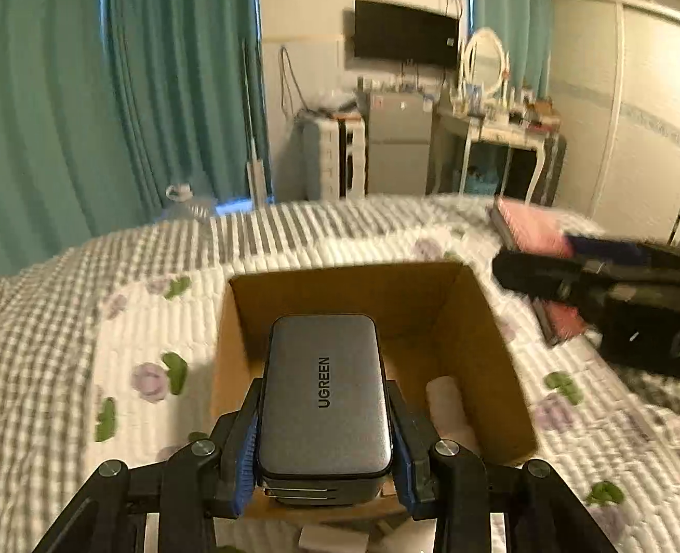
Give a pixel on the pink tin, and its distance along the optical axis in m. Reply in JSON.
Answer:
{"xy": [534, 227], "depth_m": 0.134}

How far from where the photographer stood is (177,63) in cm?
147.3

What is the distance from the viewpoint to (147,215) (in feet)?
6.258

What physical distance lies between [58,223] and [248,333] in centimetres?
119.7

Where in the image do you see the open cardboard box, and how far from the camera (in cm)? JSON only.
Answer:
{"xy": [487, 357], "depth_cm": 24.7}

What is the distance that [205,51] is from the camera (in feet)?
4.889

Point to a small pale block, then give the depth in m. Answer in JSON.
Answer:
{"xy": [333, 543], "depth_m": 0.180}

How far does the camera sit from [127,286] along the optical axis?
361mm

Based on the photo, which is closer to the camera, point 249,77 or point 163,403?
point 163,403

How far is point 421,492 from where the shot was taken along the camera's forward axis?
6.0 cm

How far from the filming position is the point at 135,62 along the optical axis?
4.434 feet

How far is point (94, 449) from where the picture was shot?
19.6cm

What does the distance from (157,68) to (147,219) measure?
1.051 meters

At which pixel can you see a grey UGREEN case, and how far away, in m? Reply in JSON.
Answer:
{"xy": [325, 396], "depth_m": 0.095}

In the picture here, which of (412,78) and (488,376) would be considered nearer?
(488,376)

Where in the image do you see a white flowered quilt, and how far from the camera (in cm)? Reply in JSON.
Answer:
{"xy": [139, 345], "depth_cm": 30.0}

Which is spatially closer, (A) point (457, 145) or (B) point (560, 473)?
(B) point (560, 473)

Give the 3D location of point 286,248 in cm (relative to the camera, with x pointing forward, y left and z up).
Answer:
(45.4, 7.6, 4.1)

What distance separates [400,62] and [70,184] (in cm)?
200.3

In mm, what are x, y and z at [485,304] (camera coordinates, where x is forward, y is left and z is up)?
(255, -126, -22)

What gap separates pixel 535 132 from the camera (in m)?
1.760

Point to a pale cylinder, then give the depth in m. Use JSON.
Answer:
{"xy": [448, 408], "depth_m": 0.269}

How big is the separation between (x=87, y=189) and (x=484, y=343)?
5.379ft
